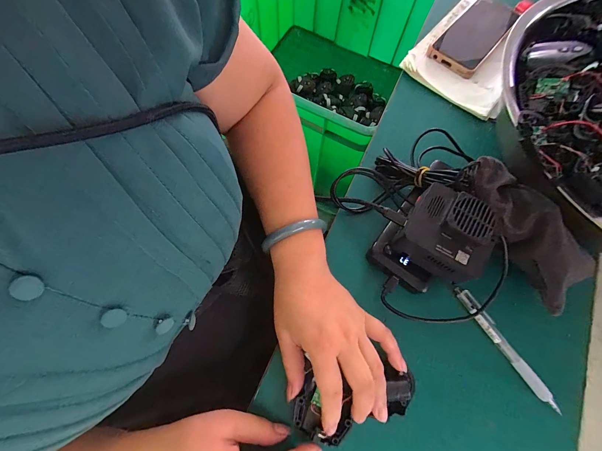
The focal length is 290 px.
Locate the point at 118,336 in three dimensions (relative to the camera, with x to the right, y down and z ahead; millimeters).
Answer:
(-110, 67, 173)

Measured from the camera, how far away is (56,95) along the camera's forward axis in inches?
5.24

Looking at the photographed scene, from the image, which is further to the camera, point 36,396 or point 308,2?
point 308,2

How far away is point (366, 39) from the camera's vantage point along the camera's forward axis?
92.1 centimetres

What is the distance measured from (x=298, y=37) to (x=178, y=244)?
1077 millimetres

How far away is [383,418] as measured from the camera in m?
0.254

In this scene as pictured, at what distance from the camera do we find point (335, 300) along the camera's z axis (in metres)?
0.270

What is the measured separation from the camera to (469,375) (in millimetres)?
299

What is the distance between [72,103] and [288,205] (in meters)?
0.191

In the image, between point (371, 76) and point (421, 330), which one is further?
point (371, 76)

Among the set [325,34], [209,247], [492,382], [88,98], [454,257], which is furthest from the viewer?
[325,34]

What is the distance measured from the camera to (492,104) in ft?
1.294

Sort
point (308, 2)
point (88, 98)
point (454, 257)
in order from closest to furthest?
point (88, 98), point (454, 257), point (308, 2)

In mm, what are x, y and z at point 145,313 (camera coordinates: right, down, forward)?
(-98, 55, 180)

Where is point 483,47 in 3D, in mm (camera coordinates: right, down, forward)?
(259, -252, 407)

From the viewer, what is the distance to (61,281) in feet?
0.479

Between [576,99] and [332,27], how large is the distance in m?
0.947

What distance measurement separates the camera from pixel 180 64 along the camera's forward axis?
160 millimetres

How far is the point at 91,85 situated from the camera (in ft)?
0.459

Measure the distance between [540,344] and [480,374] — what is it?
74 mm

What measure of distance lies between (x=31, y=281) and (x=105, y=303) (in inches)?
1.39

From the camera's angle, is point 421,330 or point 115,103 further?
point 421,330

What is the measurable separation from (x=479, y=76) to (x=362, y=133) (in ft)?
0.591
